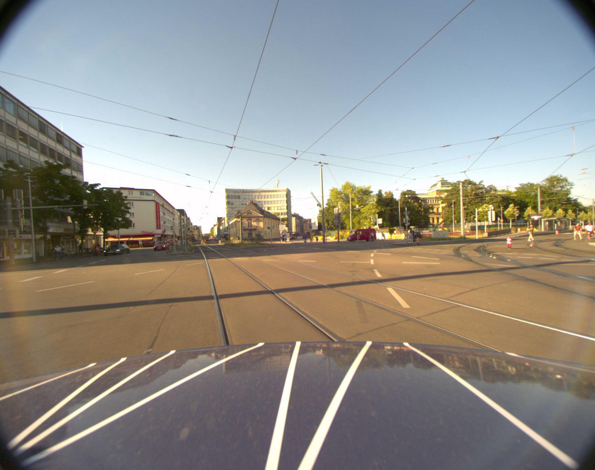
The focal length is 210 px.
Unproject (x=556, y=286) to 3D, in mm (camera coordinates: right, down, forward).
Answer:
(7153, 1362, 5791)

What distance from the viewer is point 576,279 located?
21.1 feet

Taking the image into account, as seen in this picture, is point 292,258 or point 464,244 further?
point 464,244

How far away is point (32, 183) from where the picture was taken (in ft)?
72.0

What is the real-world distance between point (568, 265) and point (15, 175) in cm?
4277

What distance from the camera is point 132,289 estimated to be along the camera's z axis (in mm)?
7167

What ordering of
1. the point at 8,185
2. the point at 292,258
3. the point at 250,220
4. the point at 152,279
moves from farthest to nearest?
the point at 250,220
the point at 8,185
the point at 292,258
the point at 152,279

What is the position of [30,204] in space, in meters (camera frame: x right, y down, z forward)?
(-29.26, -3.59, 22.84)

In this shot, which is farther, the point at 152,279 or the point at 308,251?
the point at 308,251

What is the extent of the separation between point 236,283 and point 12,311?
5431mm

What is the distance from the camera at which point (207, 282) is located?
8071mm

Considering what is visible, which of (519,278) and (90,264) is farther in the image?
(90,264)

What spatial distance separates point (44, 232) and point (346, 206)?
70.1 m

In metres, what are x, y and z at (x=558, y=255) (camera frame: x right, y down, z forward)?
(14.37, 1.01, 11.57)

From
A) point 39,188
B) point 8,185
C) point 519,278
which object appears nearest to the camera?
point 519,278

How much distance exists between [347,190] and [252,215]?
37.0m

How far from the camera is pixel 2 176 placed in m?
23.3

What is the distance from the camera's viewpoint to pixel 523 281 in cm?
653

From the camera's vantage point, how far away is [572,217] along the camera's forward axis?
5766 cm

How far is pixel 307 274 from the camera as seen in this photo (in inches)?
336

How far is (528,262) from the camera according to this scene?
9.62m

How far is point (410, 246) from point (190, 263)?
65.3 ft

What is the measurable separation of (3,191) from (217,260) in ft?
72.3
